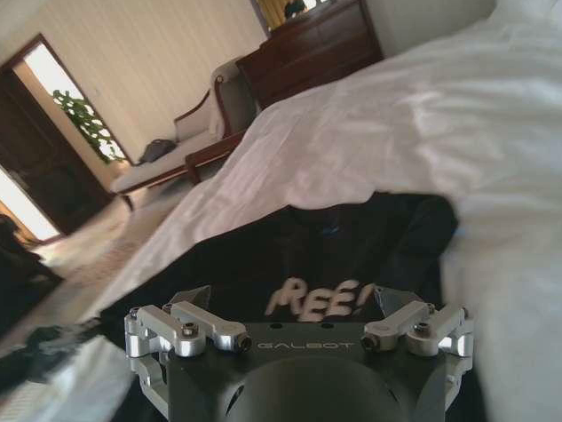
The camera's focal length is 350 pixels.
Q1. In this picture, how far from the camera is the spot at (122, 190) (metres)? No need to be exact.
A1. 3.8 metres

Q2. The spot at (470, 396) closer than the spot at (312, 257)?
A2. Yes

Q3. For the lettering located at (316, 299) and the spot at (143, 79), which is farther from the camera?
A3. The spot at (143, 79)

